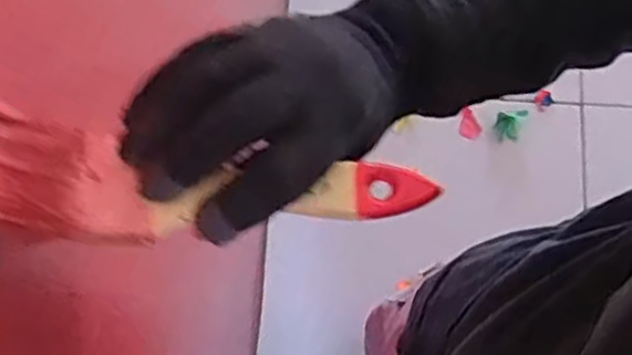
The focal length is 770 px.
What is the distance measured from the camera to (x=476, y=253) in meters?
0.60

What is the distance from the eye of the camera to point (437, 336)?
1.765 feet

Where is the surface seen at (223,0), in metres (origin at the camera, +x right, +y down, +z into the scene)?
(-0.194, -0.369, 1.586)

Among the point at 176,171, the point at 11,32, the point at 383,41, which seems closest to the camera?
the point at 176,171

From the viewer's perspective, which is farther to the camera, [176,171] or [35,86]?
[35,86]

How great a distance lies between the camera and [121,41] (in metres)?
1.55

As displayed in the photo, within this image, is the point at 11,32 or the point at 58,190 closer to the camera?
the point at 58,190

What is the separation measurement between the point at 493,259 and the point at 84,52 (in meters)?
1.18

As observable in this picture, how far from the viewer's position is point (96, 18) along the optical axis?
156.2cm

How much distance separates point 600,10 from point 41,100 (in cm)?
132.9

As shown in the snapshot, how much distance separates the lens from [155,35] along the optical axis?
5.193ft

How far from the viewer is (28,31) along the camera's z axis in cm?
148.8

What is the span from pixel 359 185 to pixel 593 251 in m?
0.16

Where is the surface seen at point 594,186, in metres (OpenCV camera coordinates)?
(0.588, 0.019, 1.628)

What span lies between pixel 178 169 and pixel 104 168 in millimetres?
40

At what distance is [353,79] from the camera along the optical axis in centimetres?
31.9

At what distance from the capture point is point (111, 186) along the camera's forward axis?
31.6 centimetres

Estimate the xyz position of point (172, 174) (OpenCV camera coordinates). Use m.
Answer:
(-0.057, -0.001, 0.300)

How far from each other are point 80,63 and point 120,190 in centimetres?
128.9

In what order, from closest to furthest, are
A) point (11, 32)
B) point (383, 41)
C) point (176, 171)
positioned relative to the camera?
1. point (176, 171)
2. point (383, 41)
3. point (11, 32)

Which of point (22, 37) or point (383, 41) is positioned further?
point (22, 37)

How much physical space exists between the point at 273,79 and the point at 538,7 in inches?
5.95

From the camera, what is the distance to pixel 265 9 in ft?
5.38
